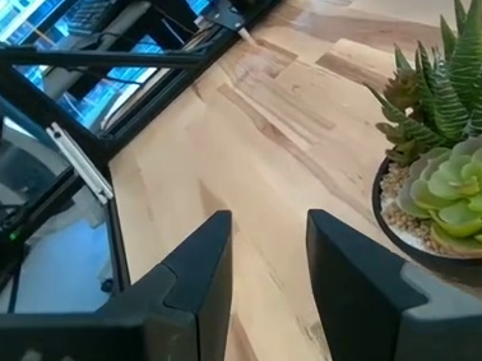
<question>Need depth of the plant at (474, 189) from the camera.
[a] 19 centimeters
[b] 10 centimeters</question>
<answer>a</answer>
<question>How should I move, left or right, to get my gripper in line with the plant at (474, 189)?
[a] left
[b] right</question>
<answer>b</answer>
